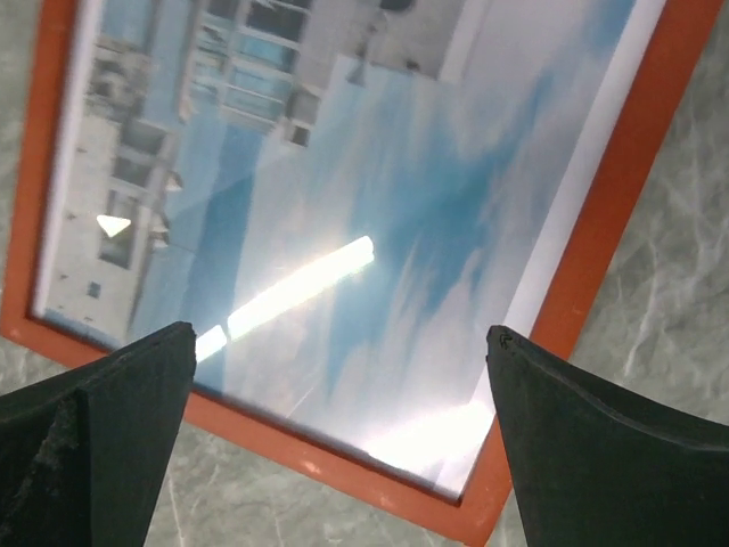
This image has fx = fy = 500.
**Question:** Find the distance between the spot at [291, 197] and the camera.
**Answer:** 10.6 in.

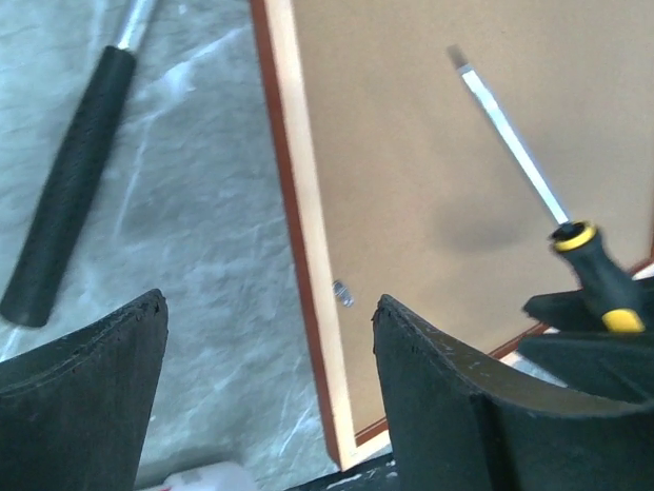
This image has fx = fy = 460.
**Question:** Find the distance between the spot at [253, 411] and the camera.
**Answer:** 11.1 in.

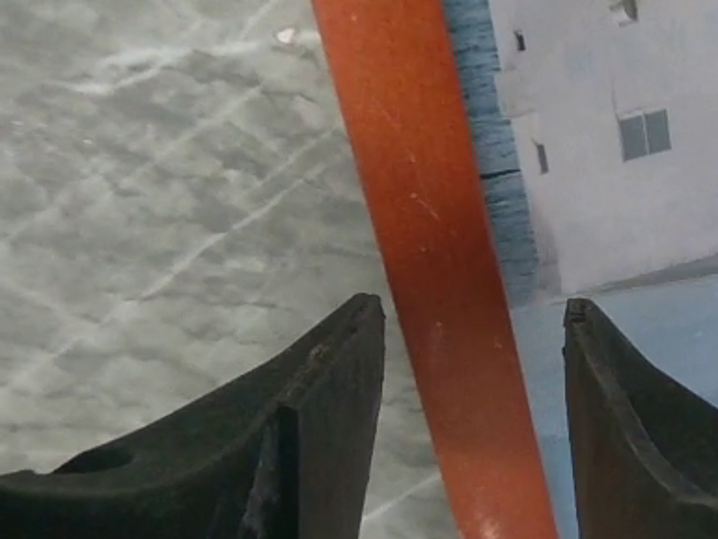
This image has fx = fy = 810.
**Question:** Find the distance between the spot at [510, 138] and the camera.
**Answer:** 6.0 in.

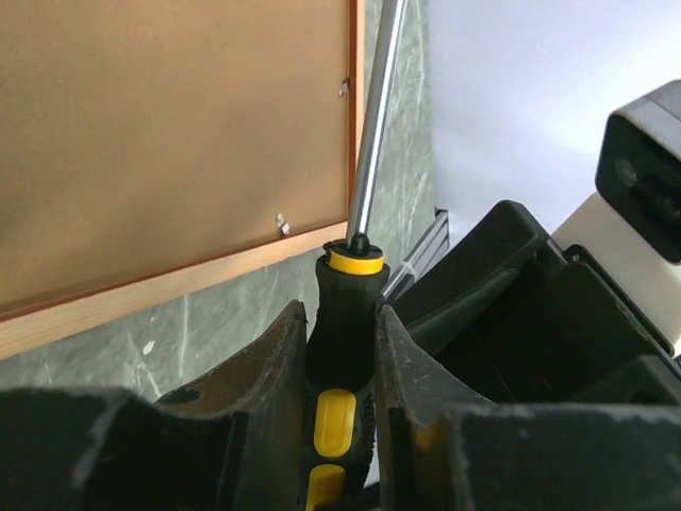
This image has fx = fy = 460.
**Question:** Find the distance between the spot at [169, 202] and the camera.
**Answer:** 9.5 in.

